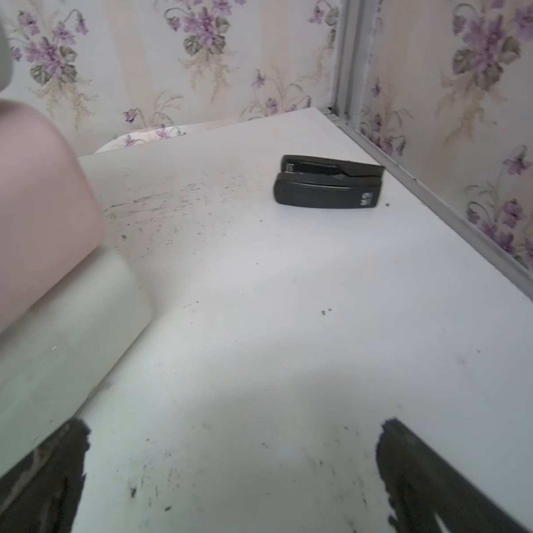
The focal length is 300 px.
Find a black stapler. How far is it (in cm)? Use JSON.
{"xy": [328, 182], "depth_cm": 28.7}
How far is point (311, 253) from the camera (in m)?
0.263
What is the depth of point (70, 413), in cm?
17.5
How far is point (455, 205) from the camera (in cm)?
35.2
